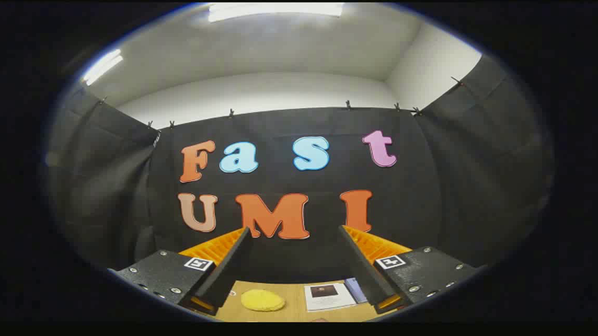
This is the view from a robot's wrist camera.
Out of the surface at <312, 211> and the surface at <318, 109>, which one is the farther away?
the surface at <318, 109>
depth of the surface at <309, 149>
A rough figure will do.
33 in
Estimate the camera's range to the surface at <324, 145>. A rough figure will do.
33 in
